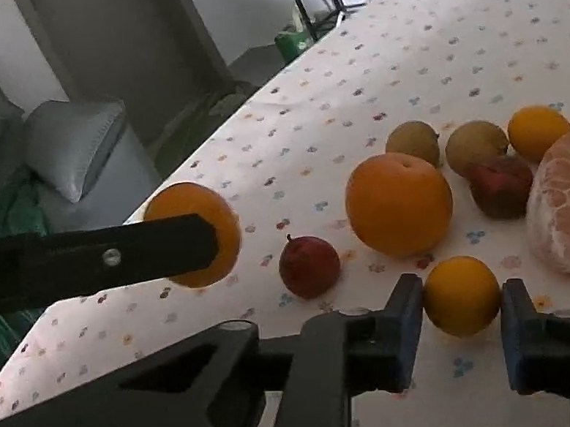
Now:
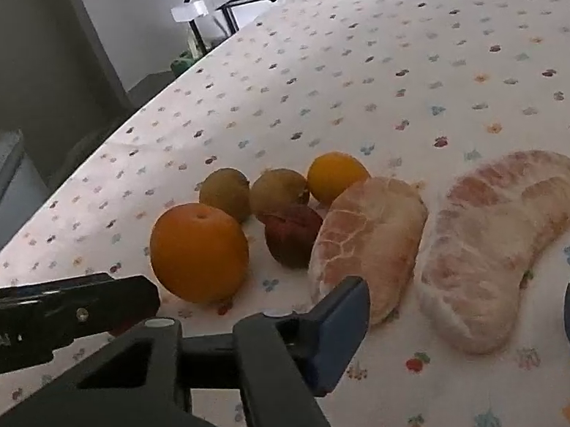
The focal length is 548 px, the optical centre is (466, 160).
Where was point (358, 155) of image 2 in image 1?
[555, 109]
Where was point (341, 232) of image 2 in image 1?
[564, 180]
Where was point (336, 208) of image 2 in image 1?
[555, 157]
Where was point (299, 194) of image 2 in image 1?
[501, 147]
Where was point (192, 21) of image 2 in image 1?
out of view
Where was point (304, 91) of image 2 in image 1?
[470, 50]
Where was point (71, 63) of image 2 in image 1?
[170, 39]
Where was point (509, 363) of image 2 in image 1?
out of view
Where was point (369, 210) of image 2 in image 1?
out of view
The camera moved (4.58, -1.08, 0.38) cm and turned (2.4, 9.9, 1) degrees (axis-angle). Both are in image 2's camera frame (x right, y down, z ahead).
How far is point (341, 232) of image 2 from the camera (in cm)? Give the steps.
In image 1: (564, 180)
Lens distortion: small
Without the rotation = (564, 180) rotated by (-2.4, -9.9, -1) degrees = (469, 202)
Disparity in x = 469 - 341 = 128 px
Pixels from centre = 469 - 466 = 3 px
Depth = (focal length * move right - pixels from centre * move ahead) / disparity = (548 * 4.58 - 3 * 0.38) / 128 = (2509.84 - 1.14) / 128 = 2508.7 / 128 = 19.6 cm
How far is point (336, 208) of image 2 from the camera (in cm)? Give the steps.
In image 1: (555, 157)
Lens distortion: small
Without the rotation = (555, 157) rotated by (-2.4, -9.9, -1) degrees = (460, 179)
Disparity in x = 460 - 336 = 124 px
Pixels from centre = 460 - 466 = -6 px
Depth = (focal length * move right - pixels from centre * move ahead) / disparity = (548 * 4.58 - (-6) * 0.38) / 124 = (2509.84 - (-2.28)) / 124 = 2512.12 / 124 = 20.3 cm
